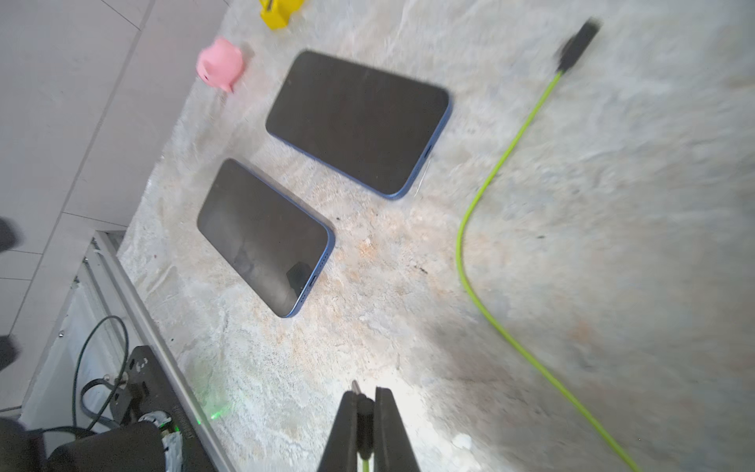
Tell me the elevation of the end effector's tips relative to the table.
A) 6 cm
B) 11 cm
A
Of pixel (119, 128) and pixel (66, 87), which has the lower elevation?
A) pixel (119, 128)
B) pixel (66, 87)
A
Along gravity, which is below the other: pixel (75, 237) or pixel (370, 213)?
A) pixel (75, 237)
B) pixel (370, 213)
B
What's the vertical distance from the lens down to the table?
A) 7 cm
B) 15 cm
B
